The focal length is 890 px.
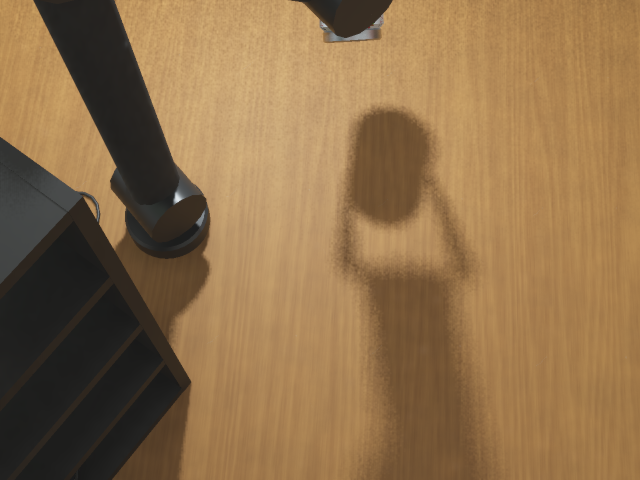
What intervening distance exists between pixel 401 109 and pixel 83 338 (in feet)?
2.112

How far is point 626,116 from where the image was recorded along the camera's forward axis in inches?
52.86

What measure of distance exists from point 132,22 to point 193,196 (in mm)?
412

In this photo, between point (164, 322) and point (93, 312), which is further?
point (164, 322)

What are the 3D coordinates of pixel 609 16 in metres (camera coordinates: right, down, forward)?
(0.459, -0.354, 1.416)

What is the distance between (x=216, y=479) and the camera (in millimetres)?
1140

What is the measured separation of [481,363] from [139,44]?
2.365 ft

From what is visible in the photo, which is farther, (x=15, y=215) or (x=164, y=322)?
(x=164, y=322)

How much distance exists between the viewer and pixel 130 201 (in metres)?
1.172

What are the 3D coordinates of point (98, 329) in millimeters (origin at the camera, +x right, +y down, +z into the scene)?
(-228, 92, 920)

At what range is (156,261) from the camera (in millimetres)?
1261

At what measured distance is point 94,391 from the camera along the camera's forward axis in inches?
40.66

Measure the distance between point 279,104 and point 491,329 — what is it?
465 millimetres

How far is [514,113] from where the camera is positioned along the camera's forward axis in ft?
4.422

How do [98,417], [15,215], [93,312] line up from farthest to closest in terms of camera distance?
[98,417] → [93,312] → [15,215]

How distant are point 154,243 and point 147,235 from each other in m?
0.016

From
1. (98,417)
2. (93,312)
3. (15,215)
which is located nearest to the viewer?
(15,215)

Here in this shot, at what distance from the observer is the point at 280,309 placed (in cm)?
123.0

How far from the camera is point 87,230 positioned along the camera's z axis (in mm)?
713

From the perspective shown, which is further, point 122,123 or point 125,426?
point 125,426

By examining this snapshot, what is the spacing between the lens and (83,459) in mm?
1010

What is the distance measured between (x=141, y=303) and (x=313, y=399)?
36.5 cm

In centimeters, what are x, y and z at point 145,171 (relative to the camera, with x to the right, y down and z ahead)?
(-20.9, -8.2, 107.1)
